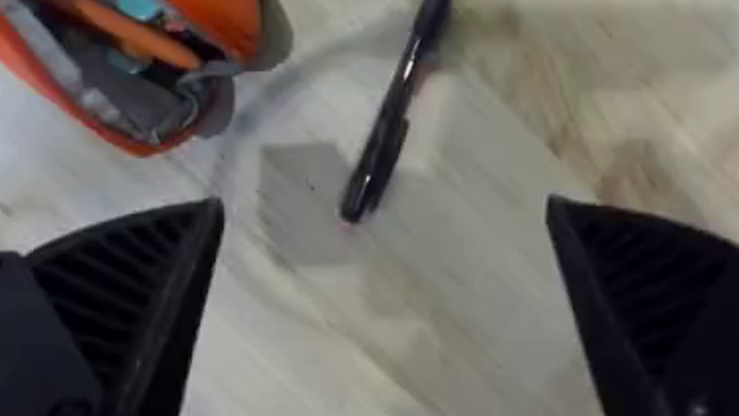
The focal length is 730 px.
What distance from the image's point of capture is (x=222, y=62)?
0.29 metres

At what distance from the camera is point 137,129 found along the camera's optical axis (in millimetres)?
279

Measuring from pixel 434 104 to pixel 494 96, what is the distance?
0.092ft

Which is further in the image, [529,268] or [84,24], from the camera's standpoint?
[529,268]

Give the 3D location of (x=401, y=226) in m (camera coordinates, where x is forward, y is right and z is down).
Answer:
(0.356, 0.015, 0.009)

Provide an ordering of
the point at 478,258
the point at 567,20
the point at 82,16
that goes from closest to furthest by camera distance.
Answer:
the point at 82,16, the point at 567,20, the point at 478,258

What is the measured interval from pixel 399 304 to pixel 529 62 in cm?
13.4

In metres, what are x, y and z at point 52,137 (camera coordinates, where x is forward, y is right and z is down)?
(0.349, -0.153, -0.034)

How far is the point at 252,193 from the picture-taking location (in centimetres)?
35.4

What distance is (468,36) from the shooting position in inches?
13.05

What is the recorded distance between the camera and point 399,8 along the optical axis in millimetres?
329

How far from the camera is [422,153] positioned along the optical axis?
34.6cm

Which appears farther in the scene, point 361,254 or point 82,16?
point 361,254

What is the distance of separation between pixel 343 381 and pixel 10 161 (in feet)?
0.65

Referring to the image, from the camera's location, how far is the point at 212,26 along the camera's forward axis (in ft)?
0.85

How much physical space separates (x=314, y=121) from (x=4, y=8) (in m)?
0.14

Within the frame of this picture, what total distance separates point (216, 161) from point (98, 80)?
0.287 ft

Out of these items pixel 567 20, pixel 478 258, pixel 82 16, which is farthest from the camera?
pixel 478 258

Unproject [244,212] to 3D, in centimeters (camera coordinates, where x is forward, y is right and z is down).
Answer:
(35.6, -6.1, 0.2)

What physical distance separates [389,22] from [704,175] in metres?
0.17

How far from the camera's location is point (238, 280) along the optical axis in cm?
36.6

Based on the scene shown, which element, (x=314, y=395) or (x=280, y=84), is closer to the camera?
(x=280, y=84)

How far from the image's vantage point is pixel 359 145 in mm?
346
